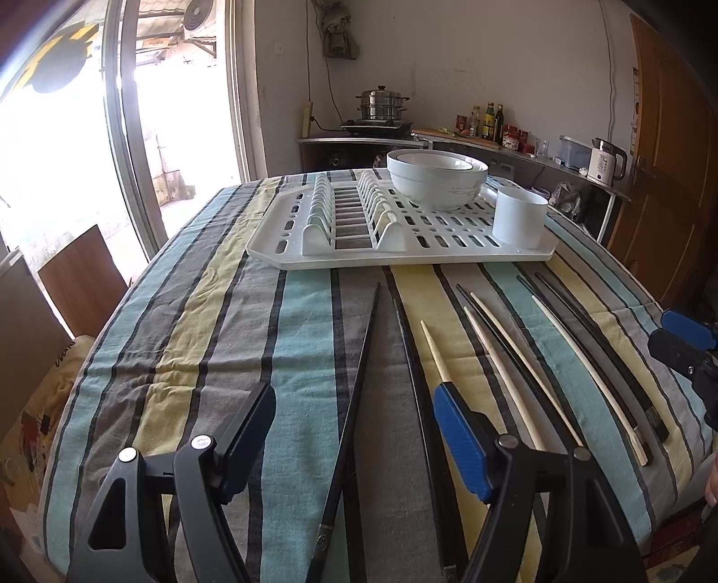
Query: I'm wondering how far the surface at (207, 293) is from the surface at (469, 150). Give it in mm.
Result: 1646 mm.
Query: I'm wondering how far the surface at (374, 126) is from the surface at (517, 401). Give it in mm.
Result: 1439 mm.
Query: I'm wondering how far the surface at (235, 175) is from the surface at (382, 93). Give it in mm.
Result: 927 mm.
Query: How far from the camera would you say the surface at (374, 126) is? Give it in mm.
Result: 1171 mm.
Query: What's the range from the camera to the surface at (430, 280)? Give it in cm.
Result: 25.7 cm.
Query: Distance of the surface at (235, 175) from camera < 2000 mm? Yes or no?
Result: Yes.
